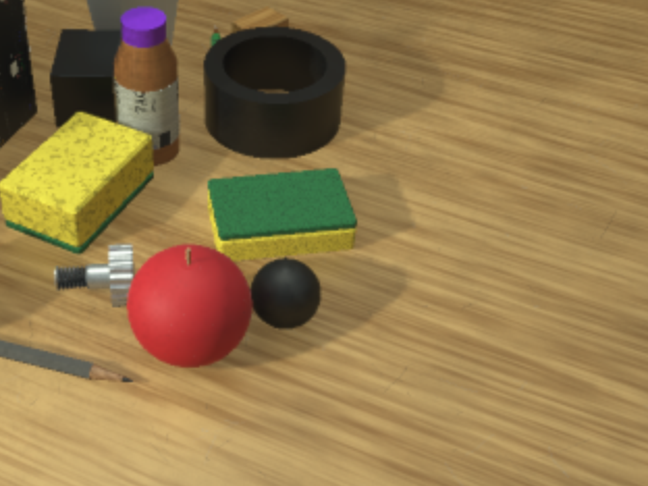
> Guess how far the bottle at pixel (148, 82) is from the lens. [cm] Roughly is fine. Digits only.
70
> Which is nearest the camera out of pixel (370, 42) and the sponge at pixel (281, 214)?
sponge at pixel (281, 214)
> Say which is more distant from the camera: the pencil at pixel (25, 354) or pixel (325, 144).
pixel (325, 144)
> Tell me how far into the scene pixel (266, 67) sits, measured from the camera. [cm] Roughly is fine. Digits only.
81
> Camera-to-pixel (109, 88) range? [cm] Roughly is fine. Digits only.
75
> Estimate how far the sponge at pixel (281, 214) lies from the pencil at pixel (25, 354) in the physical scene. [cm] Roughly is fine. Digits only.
19
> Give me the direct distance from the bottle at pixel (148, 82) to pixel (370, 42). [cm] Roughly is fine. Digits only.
25
